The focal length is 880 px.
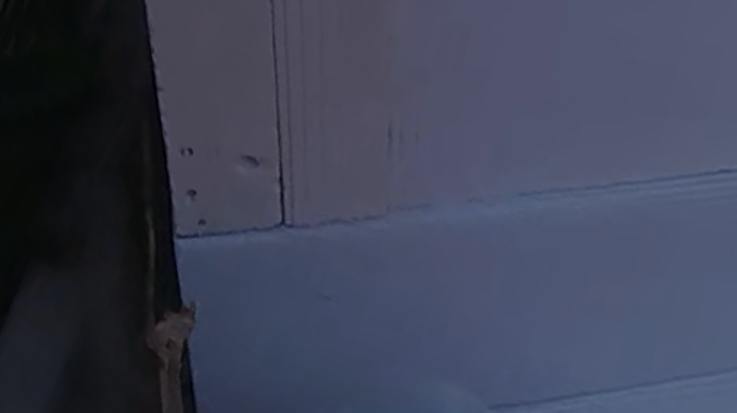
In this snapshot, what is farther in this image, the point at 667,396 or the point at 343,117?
the point at 667,396

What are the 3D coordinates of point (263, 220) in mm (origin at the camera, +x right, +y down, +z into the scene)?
(-72, 9, 595)

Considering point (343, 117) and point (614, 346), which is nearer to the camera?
point (343, 117)

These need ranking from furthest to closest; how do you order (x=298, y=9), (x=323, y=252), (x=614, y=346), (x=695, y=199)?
(x=614, y=346) > (x=695, y=199) > (x=323, y=252) > (x=298, y=9)

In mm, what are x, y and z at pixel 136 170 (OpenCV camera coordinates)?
(-175, -27, 660)

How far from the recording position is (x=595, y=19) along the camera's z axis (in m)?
0.844

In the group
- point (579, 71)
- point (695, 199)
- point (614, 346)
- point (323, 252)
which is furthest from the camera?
point (579, 71)

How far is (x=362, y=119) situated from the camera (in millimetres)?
558

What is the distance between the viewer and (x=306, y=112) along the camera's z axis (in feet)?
1.791

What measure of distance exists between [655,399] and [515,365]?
0.495 feet

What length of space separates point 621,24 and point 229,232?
0.432m

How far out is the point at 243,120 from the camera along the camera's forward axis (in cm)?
54.5

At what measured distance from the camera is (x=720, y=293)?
2.421 ft

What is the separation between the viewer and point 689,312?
744mm

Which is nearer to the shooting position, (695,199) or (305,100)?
(305,100)

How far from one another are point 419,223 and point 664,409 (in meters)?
0.338

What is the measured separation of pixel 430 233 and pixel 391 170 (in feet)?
0.234

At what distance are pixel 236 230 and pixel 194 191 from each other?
43 mm

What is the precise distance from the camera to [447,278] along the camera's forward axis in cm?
67.2

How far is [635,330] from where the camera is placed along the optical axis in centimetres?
75.1

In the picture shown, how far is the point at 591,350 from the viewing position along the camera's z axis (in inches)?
29.73

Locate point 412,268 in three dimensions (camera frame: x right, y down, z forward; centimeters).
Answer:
(3.2, 4.6, 65.0)

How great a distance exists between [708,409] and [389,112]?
0.466m
